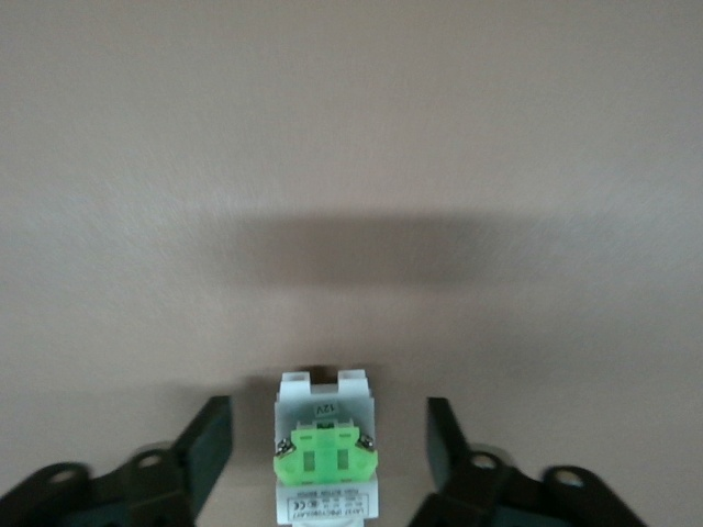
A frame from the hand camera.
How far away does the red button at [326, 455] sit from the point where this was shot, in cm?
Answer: The depth is 15.3 cm.
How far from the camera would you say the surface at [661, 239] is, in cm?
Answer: It's 18.8 cm away.
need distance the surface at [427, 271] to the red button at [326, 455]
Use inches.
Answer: Best guess: 3.2 in.
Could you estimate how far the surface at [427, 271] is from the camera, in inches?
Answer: The surface at [427, 271] sits about 7.1 in away.
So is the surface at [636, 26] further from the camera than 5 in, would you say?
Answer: yes
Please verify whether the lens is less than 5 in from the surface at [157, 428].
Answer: no
